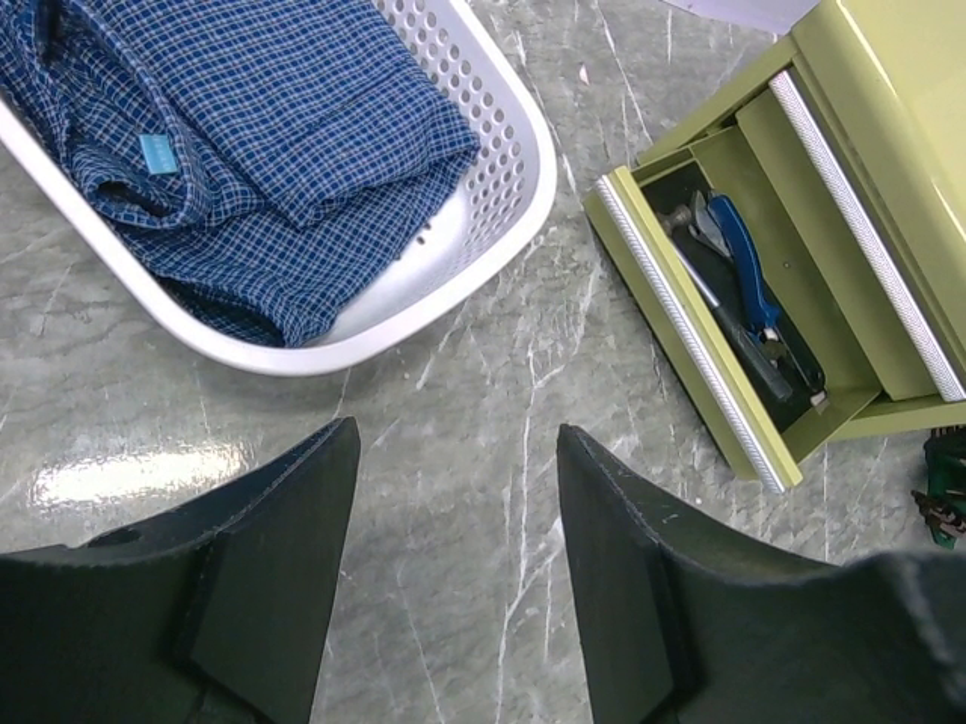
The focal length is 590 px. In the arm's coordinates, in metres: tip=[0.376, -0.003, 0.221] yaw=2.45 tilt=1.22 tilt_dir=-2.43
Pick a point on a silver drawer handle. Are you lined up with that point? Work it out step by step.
Silver drawer handle: at (782, 86)
Spot straight below the gripper: (324, 497)
Gap right in the image ≈ 0.244 m
Gap up in the image ≈ 0.258 m
Image right, in the arm's axes = (cos(yaw), sin(yaw)) = (cos(2.45), sin(2.45)) = (-0.770, 0.638)
Image up, in the arm's axes = (-sin(yaw), cos(yaw)) = (-0.638, -0.770)
Move = gap right × image right + gap up × image up = 0.244 × (-0.770, 0.638) + 0.258 × (-0.638, -0.770) = (-0.352, -0.043) m
Goal = tip + move = (0.376, -0.003) + (-0.352, -0.043) = (0.024, -0.046) m
Length of the move = √((-0.352)² + (-0.043)²) = 0.355 m
Lined up (within 0.02 m)? 0.355 ≥ 0.02, so no
